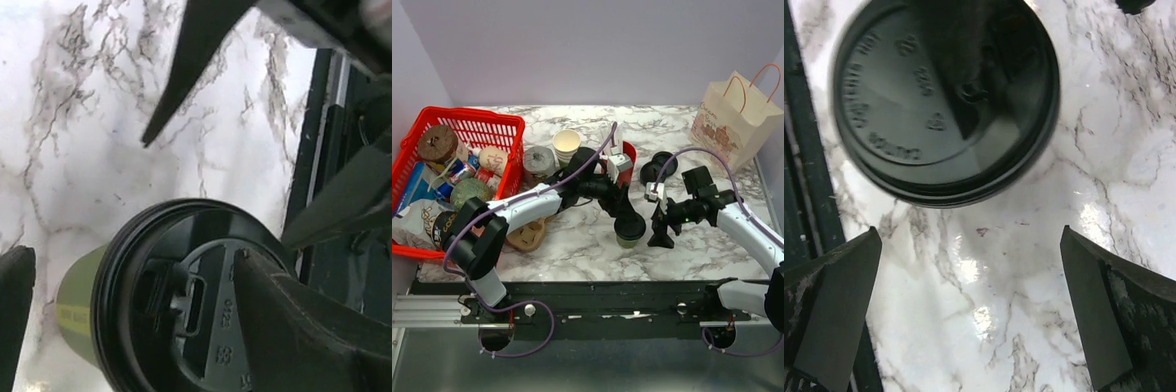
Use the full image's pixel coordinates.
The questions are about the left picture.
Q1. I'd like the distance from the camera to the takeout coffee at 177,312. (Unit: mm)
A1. approximately 161 mm

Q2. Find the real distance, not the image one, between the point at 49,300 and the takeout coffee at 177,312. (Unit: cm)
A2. approximately 12.3 cm

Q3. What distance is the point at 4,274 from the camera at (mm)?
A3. approximately 116 mm

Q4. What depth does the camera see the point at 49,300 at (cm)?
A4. approximately 25.4 cm

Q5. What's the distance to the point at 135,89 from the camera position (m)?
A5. approximately 0.316 m

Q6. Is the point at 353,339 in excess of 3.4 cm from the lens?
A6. yes

